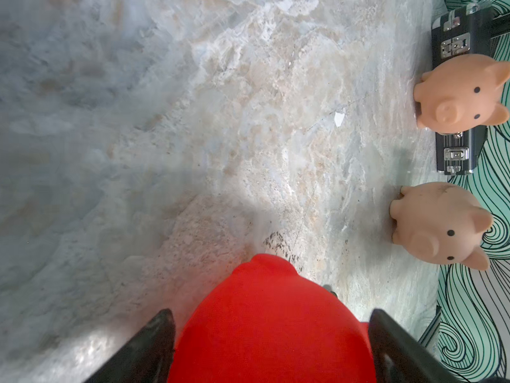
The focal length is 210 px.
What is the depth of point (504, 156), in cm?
55.8
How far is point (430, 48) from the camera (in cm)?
41.2
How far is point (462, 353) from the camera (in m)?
0.634
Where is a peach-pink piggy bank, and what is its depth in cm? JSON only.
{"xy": [438, 213], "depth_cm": 27.9}
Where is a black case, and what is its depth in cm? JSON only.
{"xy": [462, 29], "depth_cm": 37.5}
